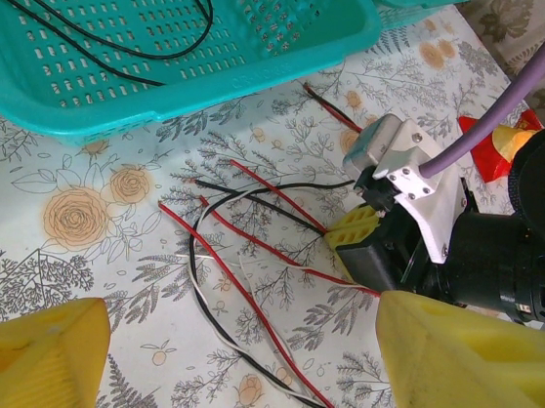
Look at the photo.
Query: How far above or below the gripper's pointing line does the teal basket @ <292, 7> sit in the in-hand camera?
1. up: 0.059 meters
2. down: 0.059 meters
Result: 1
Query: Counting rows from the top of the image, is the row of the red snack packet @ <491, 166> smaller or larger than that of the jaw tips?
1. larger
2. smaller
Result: 2
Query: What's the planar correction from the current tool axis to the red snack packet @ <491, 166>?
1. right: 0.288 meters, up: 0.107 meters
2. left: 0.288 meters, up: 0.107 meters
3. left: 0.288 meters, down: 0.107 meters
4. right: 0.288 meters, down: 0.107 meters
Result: 4
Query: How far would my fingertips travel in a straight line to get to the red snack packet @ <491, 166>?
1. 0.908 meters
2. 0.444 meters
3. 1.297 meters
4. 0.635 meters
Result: 2
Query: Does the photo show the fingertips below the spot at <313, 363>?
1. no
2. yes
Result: 1
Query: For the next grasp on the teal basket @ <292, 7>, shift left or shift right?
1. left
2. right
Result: 2
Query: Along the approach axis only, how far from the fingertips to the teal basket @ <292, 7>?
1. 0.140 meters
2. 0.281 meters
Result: 2
